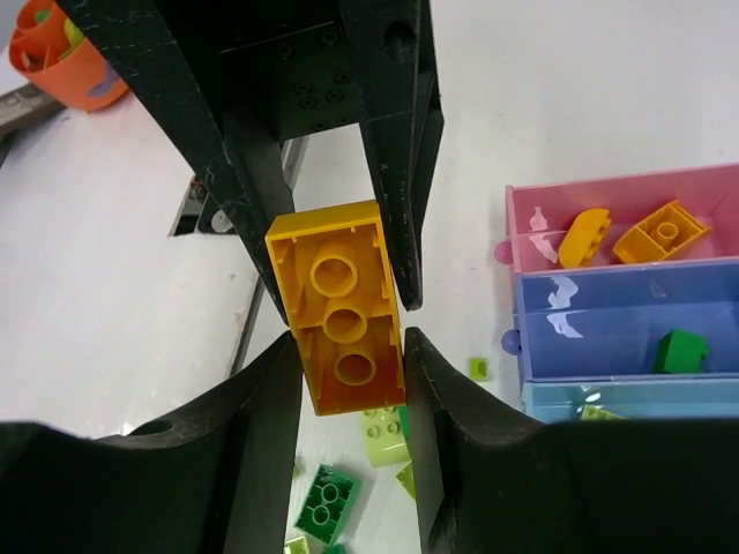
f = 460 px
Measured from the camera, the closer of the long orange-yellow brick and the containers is the long orange-yellow brick.
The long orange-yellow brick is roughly 1.2 in across.
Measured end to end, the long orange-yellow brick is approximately 2.6 in.
